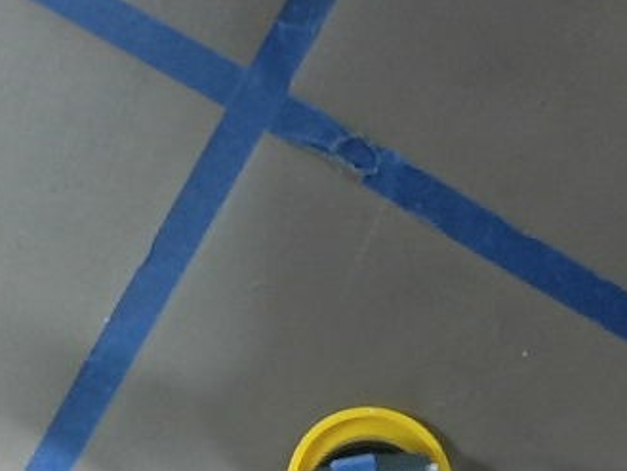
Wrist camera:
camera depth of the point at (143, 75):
21 cm
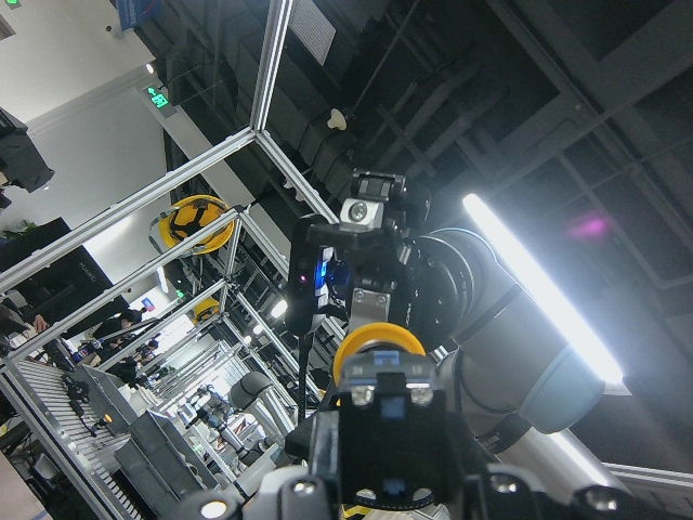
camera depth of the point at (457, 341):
43 cm
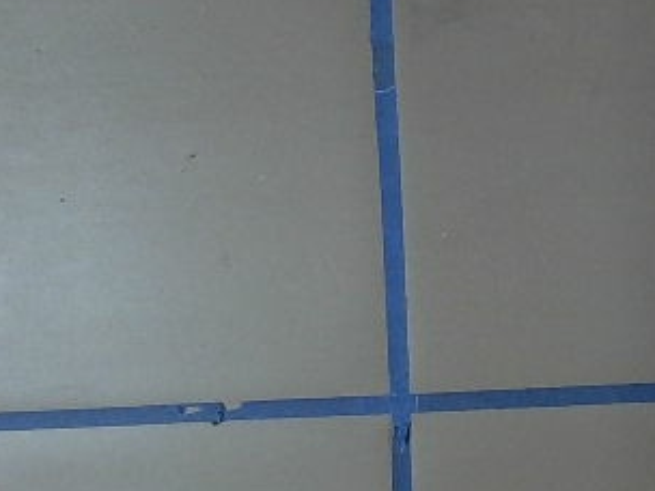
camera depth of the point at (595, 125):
47 cm
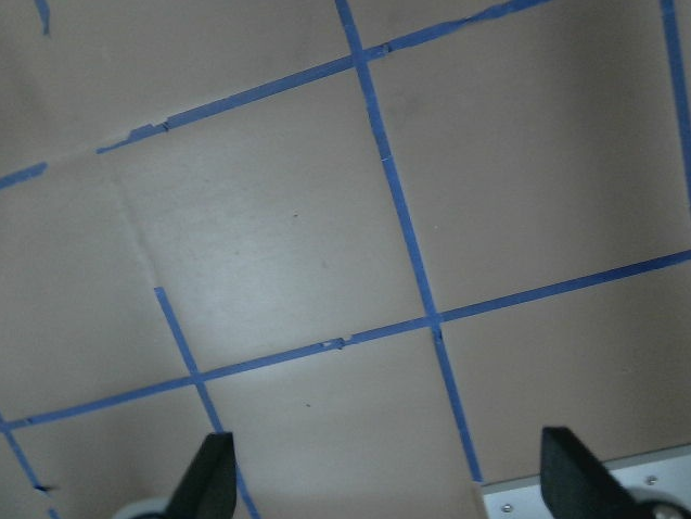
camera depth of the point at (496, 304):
46 cm
